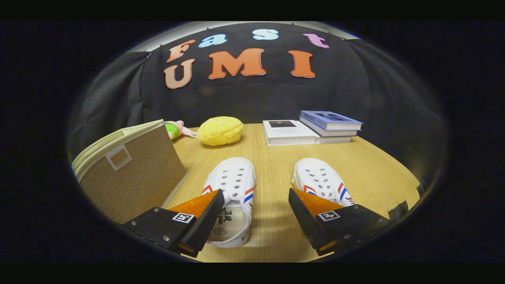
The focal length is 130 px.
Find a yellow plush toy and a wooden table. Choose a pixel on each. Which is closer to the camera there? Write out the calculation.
Yellow plush toy: at (220, 130), depth ≈ 38.8 cm
Wooden table: at (272, 166), depth ≈ 30.5 cm
Depths: 30.5 < 38.8
Answer: wooden table
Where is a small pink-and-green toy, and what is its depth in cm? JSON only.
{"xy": [175, 129], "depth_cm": 48.6}
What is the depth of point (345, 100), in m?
0.710
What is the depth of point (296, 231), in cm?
14.0
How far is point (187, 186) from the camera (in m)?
0.240
